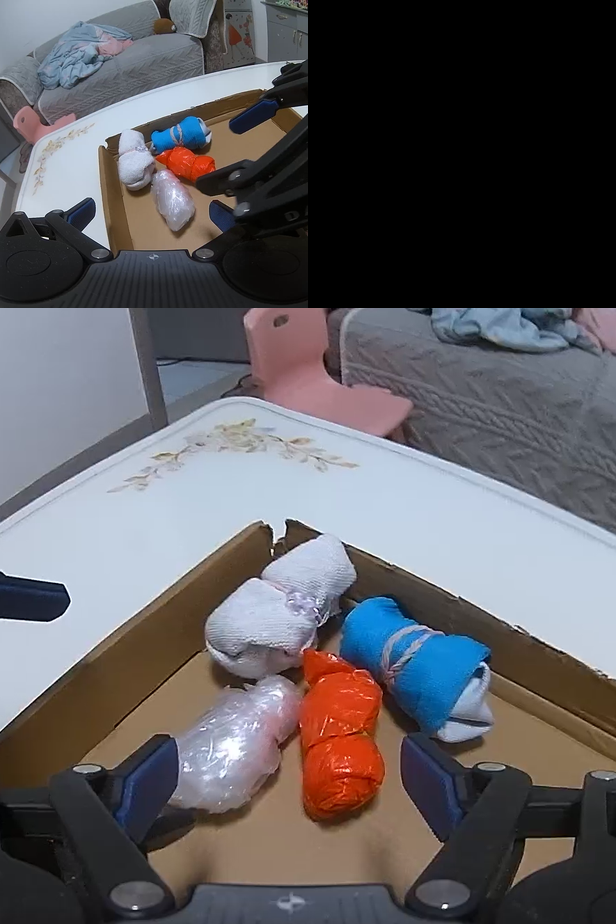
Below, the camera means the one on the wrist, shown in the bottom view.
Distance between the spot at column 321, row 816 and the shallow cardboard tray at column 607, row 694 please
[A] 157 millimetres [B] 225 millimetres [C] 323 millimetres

[A]

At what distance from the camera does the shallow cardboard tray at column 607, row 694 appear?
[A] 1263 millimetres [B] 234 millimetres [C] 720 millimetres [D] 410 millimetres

[B]

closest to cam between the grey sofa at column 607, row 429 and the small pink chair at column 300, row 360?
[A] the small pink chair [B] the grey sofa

[B]

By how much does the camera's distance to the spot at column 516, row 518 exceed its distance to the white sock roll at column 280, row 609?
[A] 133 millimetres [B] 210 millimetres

[A]

